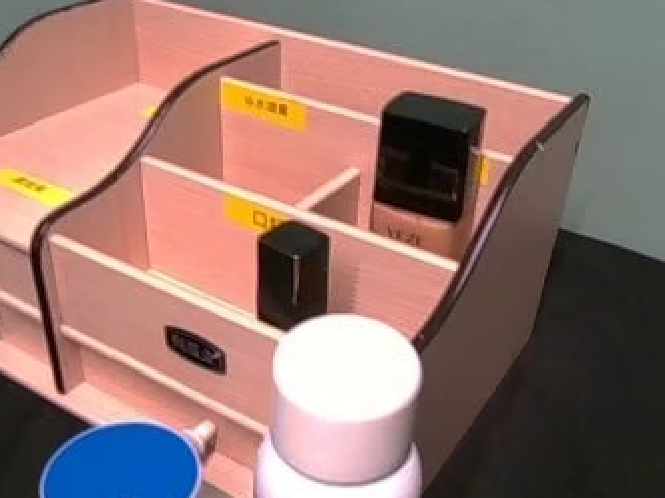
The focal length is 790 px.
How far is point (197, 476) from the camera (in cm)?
26.8
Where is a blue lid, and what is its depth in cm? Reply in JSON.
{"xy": [119, 478], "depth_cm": 26.7}
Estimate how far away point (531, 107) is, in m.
0.362
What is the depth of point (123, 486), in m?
0.265
